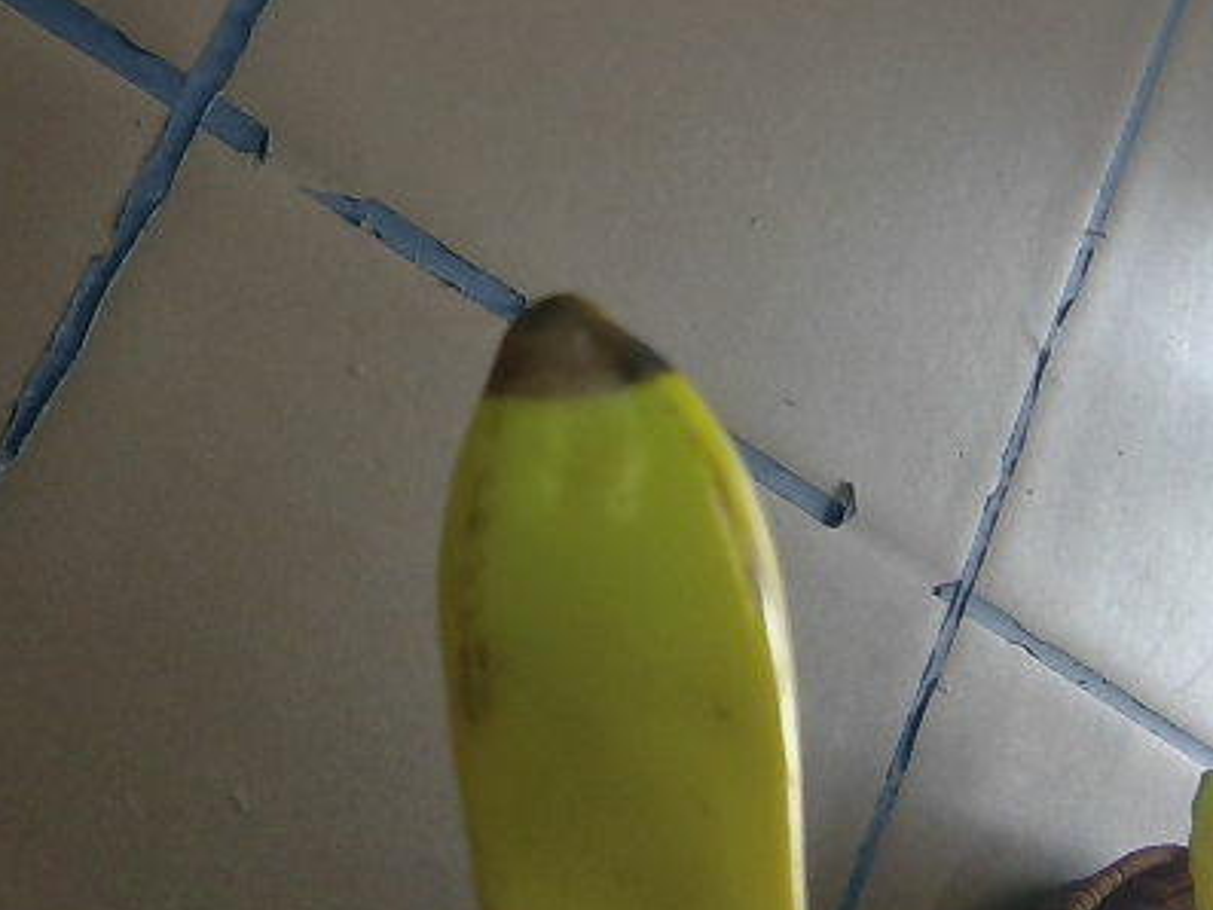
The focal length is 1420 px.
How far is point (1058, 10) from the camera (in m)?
0.610
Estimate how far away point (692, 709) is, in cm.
13.0
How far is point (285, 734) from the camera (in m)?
0.408
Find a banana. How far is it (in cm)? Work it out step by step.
Pixel: (615, 624)
Edge pixels: (446, 672), (788, 651)
Size in pixels = √((788 − 446)² + (672 − 651)²) = 343 px
True size ≈ 3.3 cm
Depth = focal length × true size / size in pixels = 1420 × 3.3 / 343 = 13.7 cm
